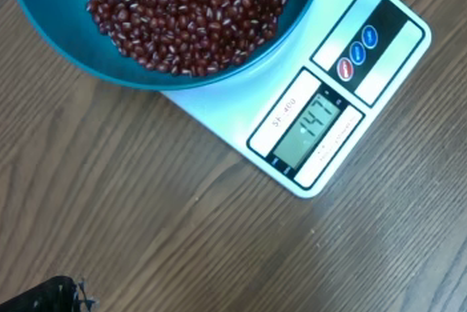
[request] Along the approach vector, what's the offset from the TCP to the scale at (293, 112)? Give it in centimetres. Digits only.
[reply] 20.9
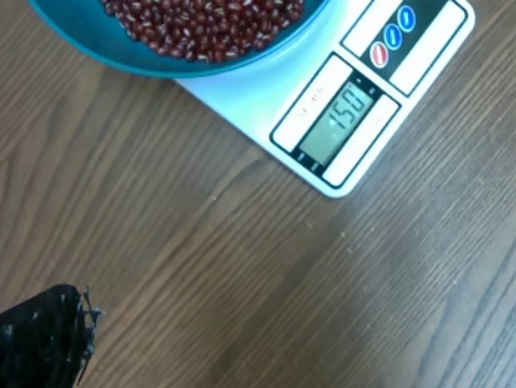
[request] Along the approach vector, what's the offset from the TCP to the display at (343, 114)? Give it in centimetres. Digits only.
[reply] 20.7
